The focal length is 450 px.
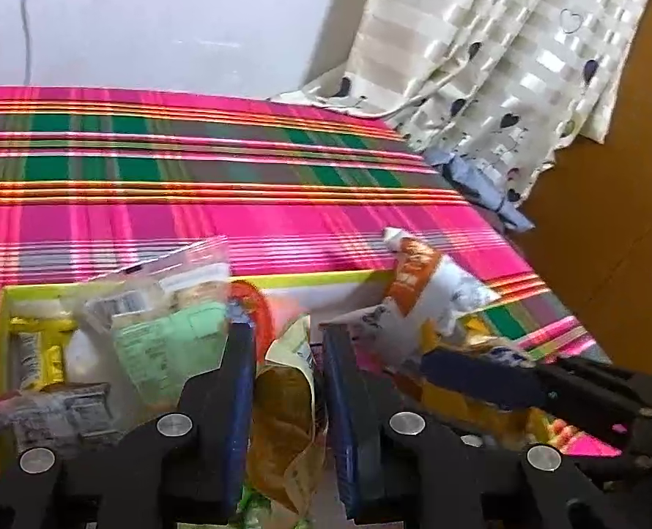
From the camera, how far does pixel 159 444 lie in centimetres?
7.4

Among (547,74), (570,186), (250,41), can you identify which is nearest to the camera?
(250,41)

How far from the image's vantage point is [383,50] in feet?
1.912

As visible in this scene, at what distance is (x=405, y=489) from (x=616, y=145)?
1.085 metres

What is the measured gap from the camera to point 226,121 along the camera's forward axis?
1.478 ft

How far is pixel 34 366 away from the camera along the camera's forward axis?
16.4cm

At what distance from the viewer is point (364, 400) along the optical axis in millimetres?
90

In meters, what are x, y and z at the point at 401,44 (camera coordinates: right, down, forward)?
(0.112, -0.305, 0.573)

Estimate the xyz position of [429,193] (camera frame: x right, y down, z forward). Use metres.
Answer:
(0.119, -0.079, 0.498)

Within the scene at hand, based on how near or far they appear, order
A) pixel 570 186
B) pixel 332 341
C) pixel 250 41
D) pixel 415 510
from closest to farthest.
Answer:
pixel 415 510, pixel 332 341, pixel 250 41, pixel 570 186

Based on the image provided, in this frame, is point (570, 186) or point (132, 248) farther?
point (570, 186)

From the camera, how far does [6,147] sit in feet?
0.954

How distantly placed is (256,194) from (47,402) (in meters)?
0.265

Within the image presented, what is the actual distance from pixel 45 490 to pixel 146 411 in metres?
0.103

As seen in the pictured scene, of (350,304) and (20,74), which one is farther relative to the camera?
(20,74)

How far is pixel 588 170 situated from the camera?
3.055ft

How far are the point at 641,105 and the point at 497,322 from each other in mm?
829

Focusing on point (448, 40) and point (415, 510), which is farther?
point (448, 40)

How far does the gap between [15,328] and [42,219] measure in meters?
0.107

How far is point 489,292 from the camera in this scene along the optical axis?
0.275 meters

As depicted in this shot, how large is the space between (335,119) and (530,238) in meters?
0.739

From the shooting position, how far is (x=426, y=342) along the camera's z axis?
24.4 centimetres

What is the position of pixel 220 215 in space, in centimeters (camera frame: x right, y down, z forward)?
(-7.9, -3.7, 33.3)
